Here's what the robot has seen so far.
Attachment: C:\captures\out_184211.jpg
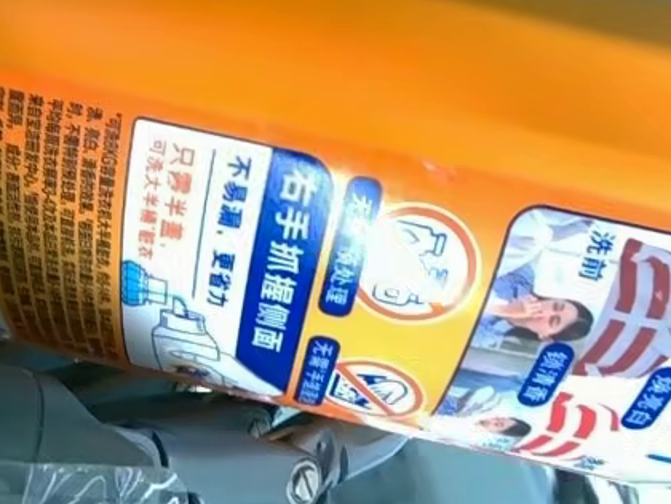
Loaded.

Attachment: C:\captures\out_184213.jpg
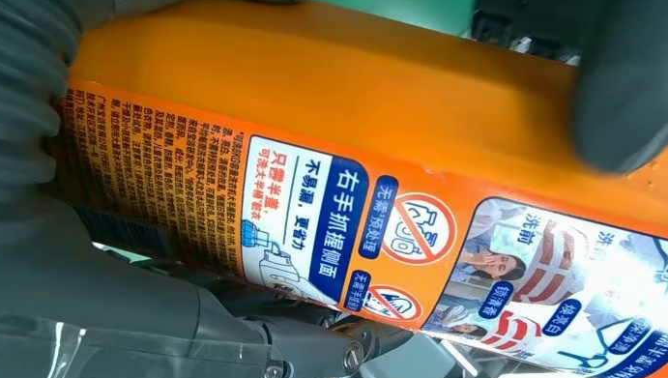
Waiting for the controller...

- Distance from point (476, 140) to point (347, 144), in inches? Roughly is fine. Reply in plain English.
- Point (347, 144) and point (476, 140) are 1 inch apart.
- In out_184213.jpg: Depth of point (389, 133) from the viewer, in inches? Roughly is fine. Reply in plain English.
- Point (389, 133) lies at roughly 3 inches from the camera.
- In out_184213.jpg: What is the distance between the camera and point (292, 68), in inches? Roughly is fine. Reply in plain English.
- The distance between the lens and point (292, 68) is 3 inches.
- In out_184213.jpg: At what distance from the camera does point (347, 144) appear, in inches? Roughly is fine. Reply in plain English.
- Point (347, 144) is at a depth of 3 inches.
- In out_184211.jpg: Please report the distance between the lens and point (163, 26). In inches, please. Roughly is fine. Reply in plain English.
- Point (163, 26) lies at roughly 3 inches from the camera.
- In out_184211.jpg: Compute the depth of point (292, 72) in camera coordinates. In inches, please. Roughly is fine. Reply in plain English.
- The distance between the camera and point (292, 72) comes out to 3 inches.
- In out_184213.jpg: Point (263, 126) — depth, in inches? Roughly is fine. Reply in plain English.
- The camera sees point (263, 126) at a depth of 3 inches.
